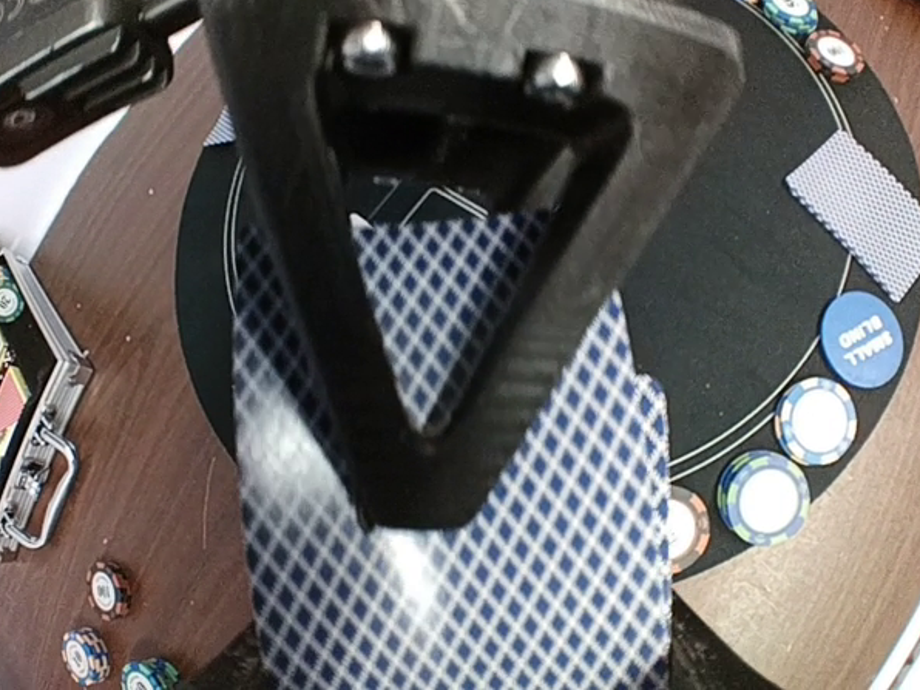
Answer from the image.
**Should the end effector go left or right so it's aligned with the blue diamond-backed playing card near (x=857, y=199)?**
Right

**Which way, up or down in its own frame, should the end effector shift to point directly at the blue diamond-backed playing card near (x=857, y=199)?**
Up

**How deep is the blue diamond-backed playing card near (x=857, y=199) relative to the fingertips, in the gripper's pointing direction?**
17.2 centimetres

